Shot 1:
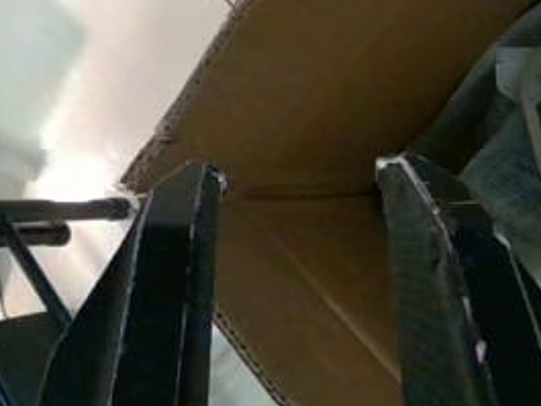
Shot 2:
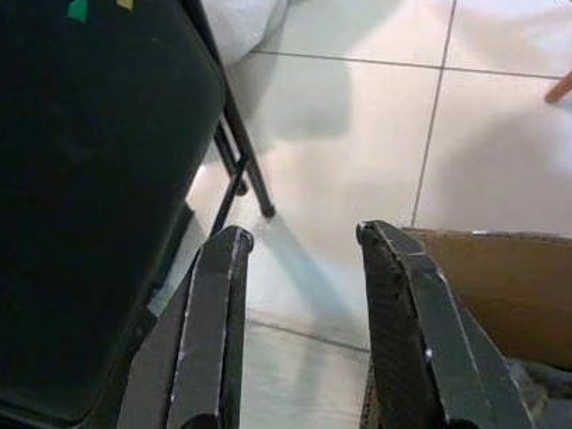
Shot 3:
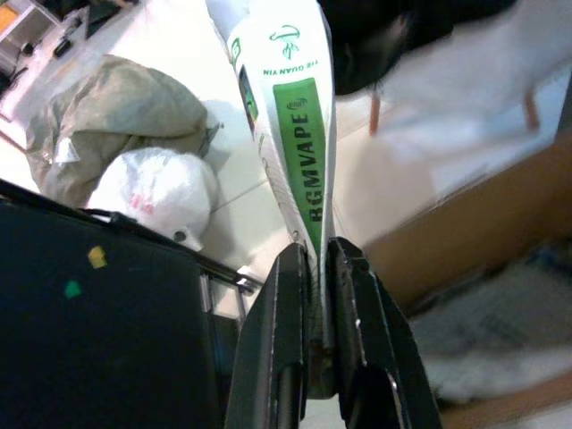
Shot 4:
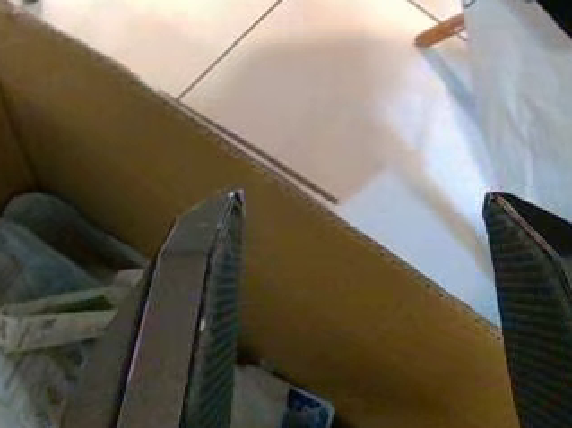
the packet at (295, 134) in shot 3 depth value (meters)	0.13
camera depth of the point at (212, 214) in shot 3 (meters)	1.10
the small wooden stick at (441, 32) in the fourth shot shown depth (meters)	0.92
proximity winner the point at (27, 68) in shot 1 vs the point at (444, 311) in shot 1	point at (444, 311) in shot 1
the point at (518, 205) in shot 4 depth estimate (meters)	0.11
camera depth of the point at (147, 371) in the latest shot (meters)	0.08
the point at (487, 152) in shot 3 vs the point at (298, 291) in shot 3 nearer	point at (298, 291) in shot 3
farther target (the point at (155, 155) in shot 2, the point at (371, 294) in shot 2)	point at (155, 155) in shot 2
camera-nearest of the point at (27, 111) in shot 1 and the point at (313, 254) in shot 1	point at (313, 254) in shot 1
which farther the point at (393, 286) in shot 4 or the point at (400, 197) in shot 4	point at (400, 197) in shot 4
